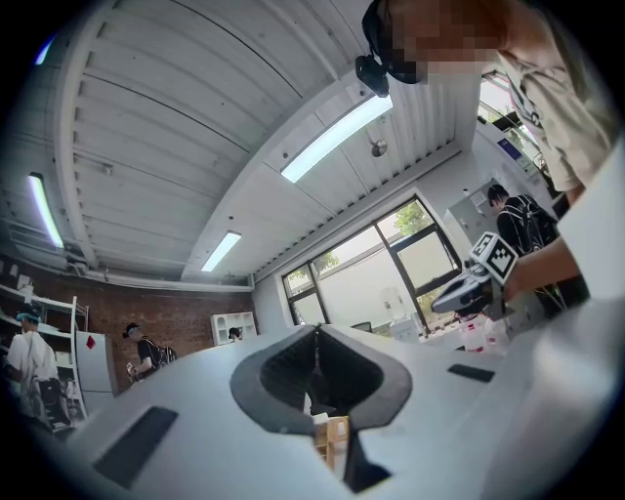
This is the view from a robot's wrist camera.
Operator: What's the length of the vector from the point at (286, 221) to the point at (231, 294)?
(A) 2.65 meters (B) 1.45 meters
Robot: A
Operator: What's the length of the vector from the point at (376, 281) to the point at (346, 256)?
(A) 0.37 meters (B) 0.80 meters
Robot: B
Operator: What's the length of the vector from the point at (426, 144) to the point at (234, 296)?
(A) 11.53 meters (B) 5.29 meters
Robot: B
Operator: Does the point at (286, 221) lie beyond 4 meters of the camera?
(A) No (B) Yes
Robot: A
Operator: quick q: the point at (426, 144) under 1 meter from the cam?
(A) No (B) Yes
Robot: A
